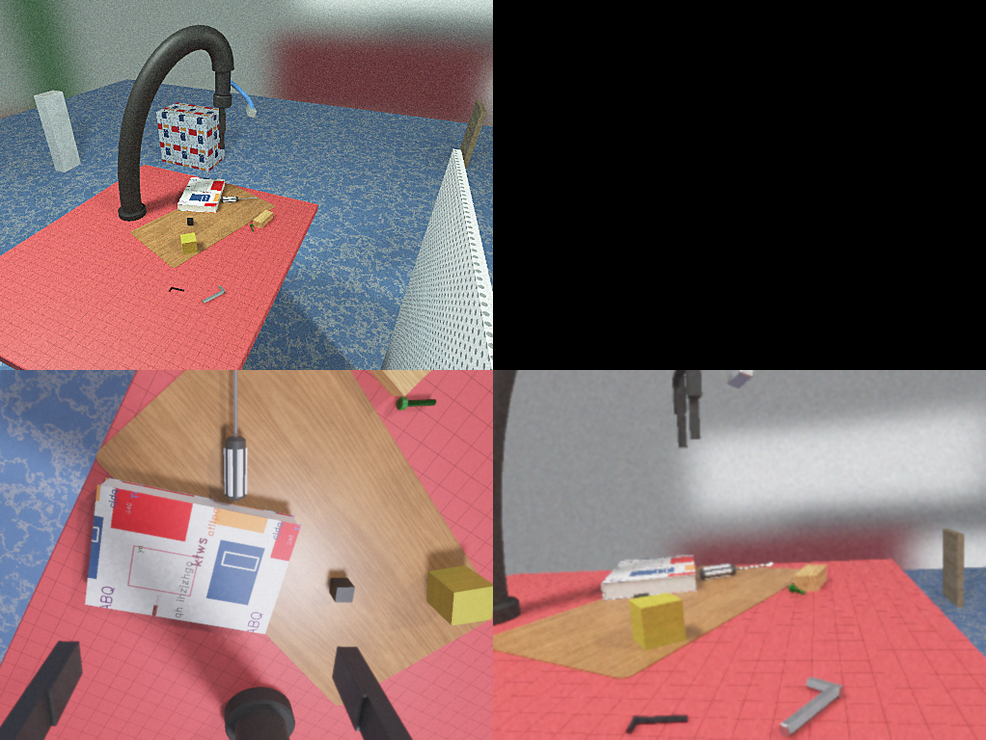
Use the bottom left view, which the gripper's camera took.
<question>Which one is closer to the fingertips here, the block at pixel column 341, row 589 or the screwdriver?</question>
<answer>screwdriver</answer>
<question>Does the direction the gripper faces take it within 4.3cm of the book?</question>
<answer>No.</answer>
<question>How far would my fingertips travel in a straight line to get to the bolt? Use centimetres. Number only.</question>
<answer>28.6</answer>
